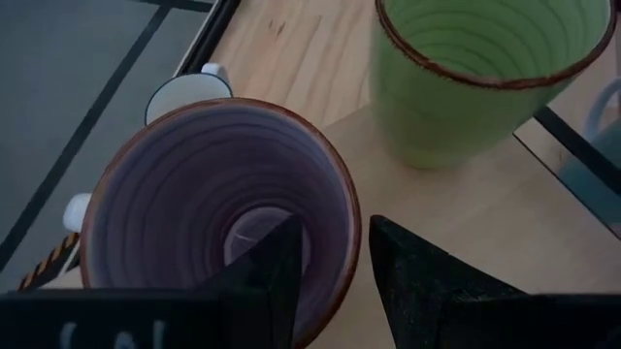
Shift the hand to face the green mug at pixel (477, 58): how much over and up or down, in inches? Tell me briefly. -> 3.2 inches right and 2.3 inches up, roughly.
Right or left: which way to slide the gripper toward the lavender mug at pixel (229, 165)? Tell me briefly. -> Hmm, left.
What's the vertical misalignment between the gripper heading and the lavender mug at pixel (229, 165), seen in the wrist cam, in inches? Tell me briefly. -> 0.7 inches up.
